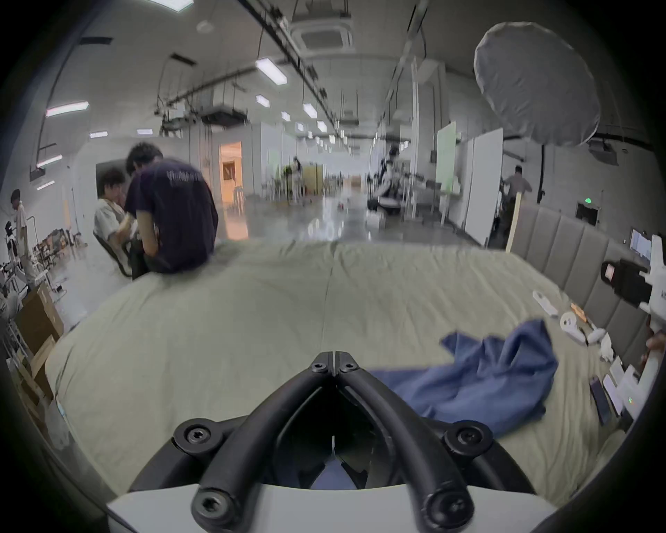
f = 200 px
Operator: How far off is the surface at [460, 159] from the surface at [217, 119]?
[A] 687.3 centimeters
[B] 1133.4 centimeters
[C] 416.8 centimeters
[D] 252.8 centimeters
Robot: A
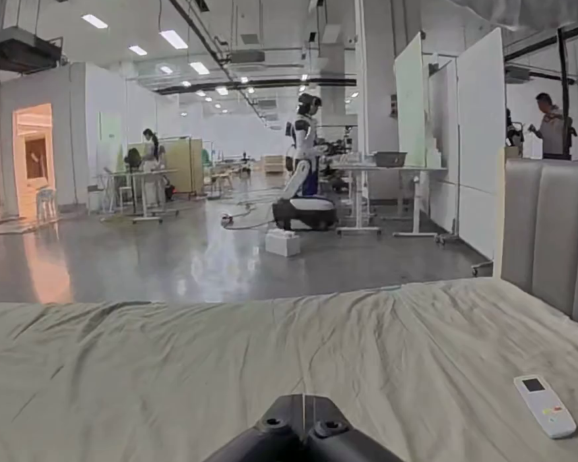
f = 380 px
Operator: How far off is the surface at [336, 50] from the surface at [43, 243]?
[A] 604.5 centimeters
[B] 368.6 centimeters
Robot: A
